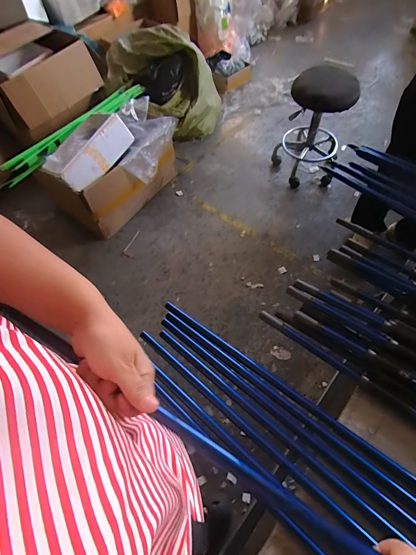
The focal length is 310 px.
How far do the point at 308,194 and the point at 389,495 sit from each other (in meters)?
1.594

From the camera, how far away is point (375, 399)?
0.484m

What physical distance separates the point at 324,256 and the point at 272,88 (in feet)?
4.642

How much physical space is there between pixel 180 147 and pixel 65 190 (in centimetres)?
84.6

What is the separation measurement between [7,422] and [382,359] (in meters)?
0.496

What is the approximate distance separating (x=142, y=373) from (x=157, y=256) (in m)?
1.308

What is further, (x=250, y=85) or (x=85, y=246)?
(x=250, y=85)

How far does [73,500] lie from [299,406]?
0.400 metres

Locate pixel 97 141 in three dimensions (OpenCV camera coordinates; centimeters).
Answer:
(-49.9, -61.0, 140.3)

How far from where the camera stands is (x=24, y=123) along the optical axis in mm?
1634

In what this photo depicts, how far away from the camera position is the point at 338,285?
0.570m

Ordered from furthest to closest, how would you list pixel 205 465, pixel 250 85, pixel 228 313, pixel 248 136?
pixel 250 85 → pixel 248 136 → pixel 228 313 → pixel 205 465

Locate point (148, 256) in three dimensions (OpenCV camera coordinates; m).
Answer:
(-0.301, -0.106, 1.583)

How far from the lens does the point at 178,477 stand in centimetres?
33.4

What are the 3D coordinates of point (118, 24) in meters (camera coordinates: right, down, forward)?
(-0.607, -1.720, 2.118)

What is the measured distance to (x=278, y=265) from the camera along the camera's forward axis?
60.93 inches

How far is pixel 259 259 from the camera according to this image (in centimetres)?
156.8

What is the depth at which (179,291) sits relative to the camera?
154.2cm

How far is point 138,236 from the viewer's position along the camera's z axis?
1660 mm

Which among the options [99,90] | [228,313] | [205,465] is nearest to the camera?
[205,465]

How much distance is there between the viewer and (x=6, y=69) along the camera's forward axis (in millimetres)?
1638

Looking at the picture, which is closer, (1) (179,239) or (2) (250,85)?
(1) (179,239)
